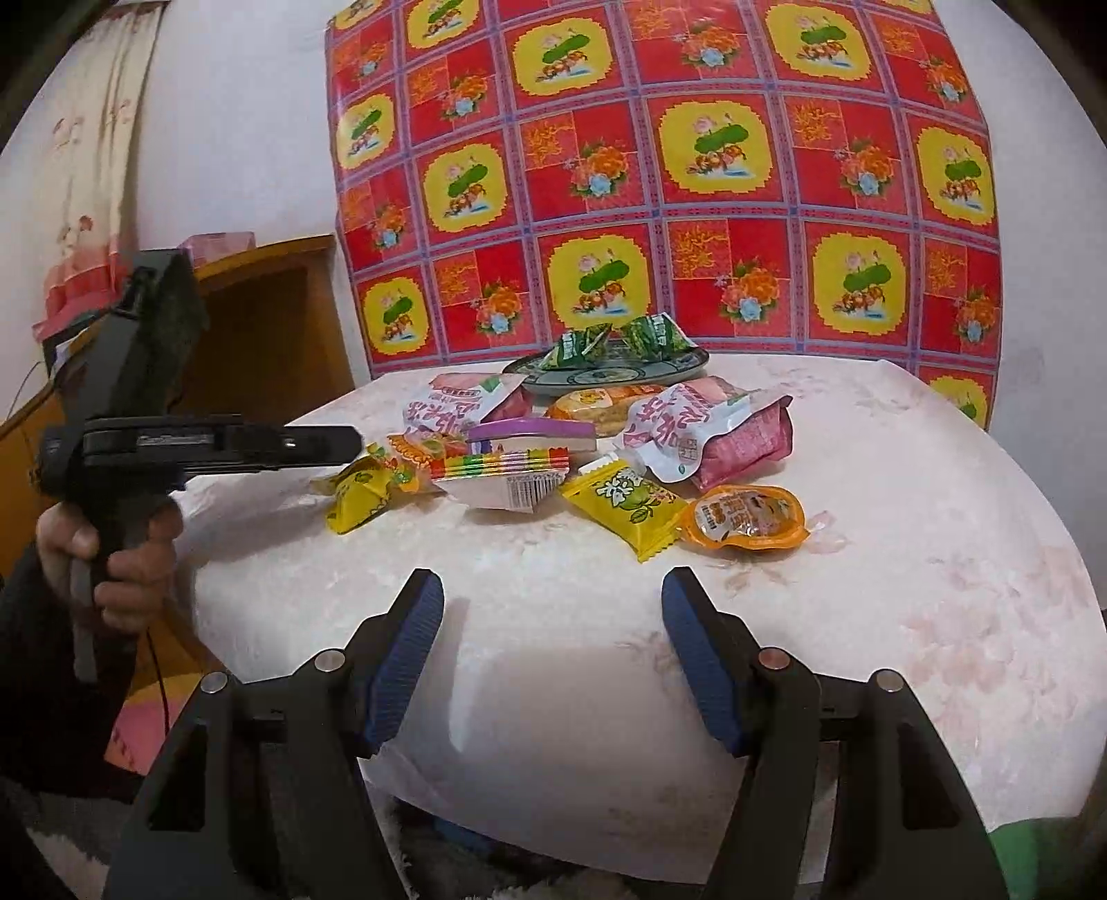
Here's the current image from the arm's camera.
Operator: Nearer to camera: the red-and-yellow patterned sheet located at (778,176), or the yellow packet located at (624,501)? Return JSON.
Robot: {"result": "yellow packet"}
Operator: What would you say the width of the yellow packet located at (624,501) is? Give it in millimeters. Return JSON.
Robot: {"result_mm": 23}
